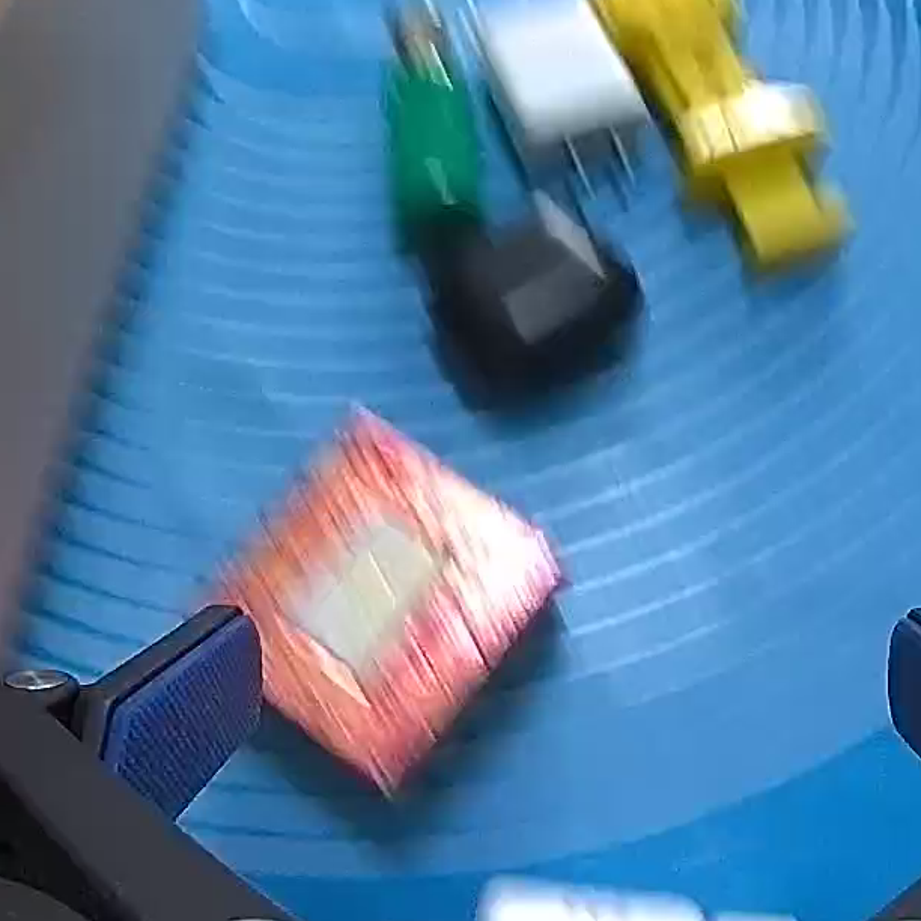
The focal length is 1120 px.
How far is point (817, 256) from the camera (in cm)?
30.4
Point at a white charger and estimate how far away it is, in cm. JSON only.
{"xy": [562, 71], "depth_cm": 31.0}
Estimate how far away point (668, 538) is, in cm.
26.4
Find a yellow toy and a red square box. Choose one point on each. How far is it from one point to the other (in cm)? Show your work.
Yellow toy: pixel (727, 101), depth ≈ 30.6 cm
Red square box: pixel (396, 590), depth ≈ 21.9 cm
Difference in the image plane ≈ 14.1 cm
Depth difference = 30.6 − 21.9 = 8.7 cm
Total distance = √(difference in the image plane² + depth difference²) = √(14.1² + 8.7²) = 16.6 cm
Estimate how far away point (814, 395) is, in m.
0.28
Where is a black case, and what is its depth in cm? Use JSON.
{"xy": [531, 297], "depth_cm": 27.2}
